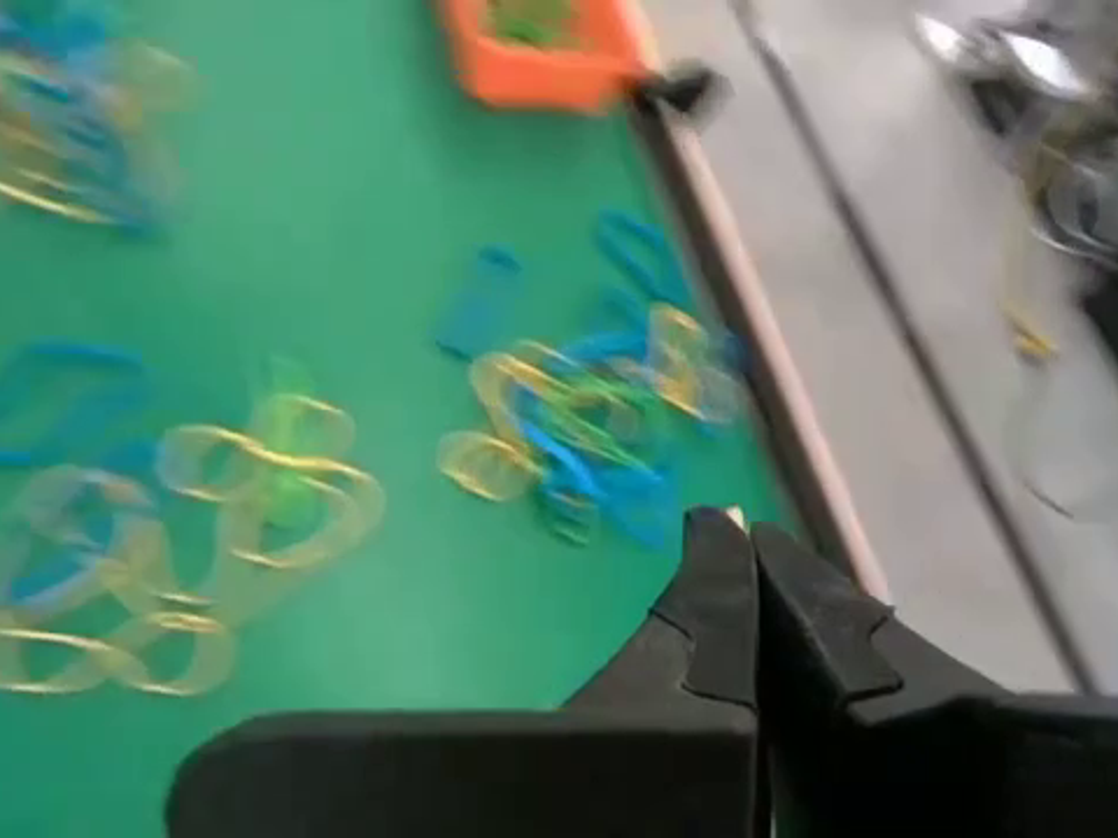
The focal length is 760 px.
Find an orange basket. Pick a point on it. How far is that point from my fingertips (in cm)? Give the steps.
Where the fingertips would meet: pixel (748, 551), depth ≈ 10.9 cm
Orange basket: pixel (515, 73), depth ≈ 46.7 cm
Ahead = object depth - fingertip depth = 46.7 - 10.9 = 35.8 cm
Right of the fingertips ≈ -10.9 cm
Down from the fingertips ≈ -23.5 cm
Distance = √(ahead² + right² + down²) = √(35.8² + (-10.9)² + (-23.5)²) = 44.2 cm
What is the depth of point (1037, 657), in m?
1.746
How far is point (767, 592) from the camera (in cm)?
8.5
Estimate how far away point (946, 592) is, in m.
1.690
